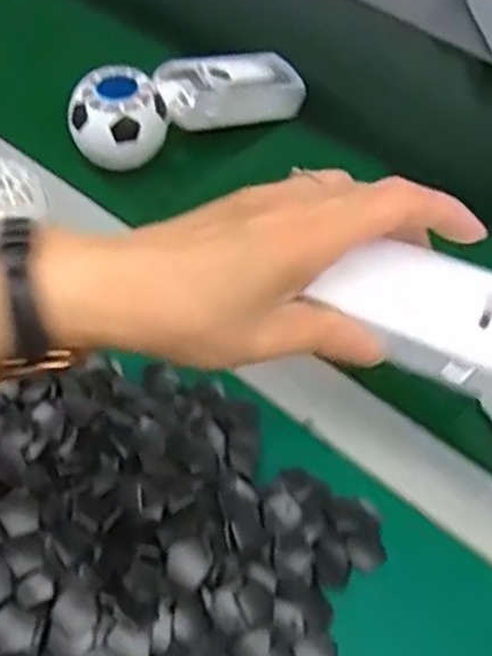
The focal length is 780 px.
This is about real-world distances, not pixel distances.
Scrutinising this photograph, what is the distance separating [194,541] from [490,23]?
528mm

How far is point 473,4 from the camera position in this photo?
0.676 meters

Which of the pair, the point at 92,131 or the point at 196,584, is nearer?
the point at 196,584

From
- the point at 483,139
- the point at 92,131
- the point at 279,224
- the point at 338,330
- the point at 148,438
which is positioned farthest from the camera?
the point at 483,139

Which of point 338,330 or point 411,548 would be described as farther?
point 411,548

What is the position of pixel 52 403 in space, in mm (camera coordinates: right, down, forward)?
(-94, 37, 374)

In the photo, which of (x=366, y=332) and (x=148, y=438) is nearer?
(x=366, y=332)

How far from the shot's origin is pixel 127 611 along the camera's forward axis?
1.062 ft

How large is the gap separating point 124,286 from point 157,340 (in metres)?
0.024

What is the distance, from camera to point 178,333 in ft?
0.902

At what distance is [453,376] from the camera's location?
1.040 feet

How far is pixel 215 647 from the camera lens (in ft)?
1.100

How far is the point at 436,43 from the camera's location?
2.285 ft

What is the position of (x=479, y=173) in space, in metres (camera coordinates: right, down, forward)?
(0.212, -0.141, 0.719)

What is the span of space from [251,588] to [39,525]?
9.6 centimetres

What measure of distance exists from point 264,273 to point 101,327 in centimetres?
6.1

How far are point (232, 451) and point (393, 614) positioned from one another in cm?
10.3

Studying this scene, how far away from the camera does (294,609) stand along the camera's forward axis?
13.59 inches

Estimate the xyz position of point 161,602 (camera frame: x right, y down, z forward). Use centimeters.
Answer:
(-3.6, 11.3, 32.6)

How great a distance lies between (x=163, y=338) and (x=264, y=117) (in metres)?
0.320

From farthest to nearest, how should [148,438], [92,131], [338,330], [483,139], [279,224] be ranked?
[483,139]
[92,131]
[148,438]
[338,330]
[279,224]

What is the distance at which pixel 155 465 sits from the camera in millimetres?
365

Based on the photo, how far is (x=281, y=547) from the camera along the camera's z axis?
366mm
